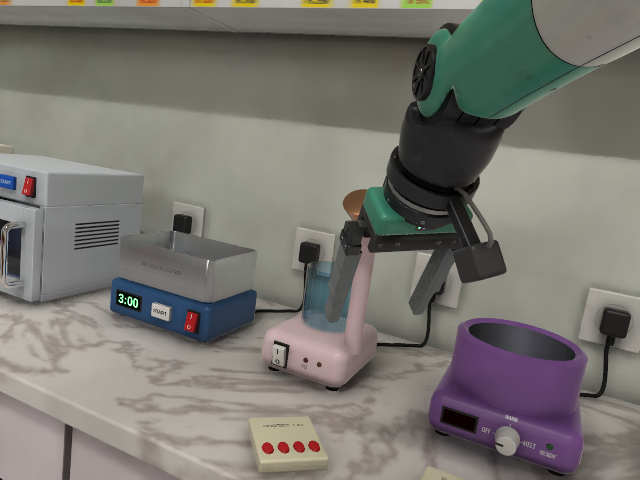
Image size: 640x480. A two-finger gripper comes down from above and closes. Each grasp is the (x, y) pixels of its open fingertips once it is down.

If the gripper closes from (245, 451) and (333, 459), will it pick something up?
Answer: Yes

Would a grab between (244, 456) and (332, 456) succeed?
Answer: Yes

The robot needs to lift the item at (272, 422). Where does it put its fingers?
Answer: [[242, 447], [326, 444]]

